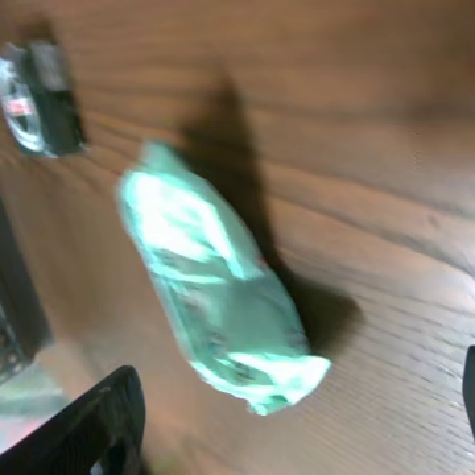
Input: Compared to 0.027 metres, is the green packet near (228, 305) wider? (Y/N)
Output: Y
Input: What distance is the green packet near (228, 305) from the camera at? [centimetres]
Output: It's roughly 15.8 centimetres from the lens.
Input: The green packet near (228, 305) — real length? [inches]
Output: Approximately 4.2 inches.
